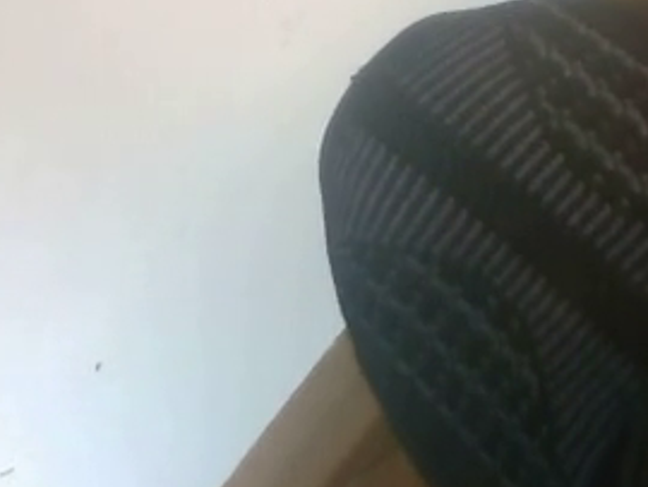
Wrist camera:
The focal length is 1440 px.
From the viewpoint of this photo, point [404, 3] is 538 mm away.
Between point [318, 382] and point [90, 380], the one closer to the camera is point [318, 382].
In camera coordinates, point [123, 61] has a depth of 619 mm.
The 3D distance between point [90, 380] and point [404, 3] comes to 181 mm.
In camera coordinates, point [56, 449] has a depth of 530 mm.
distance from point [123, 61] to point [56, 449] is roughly 177 mm
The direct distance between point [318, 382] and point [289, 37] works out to 288 mm.
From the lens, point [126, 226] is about 569 mm away.
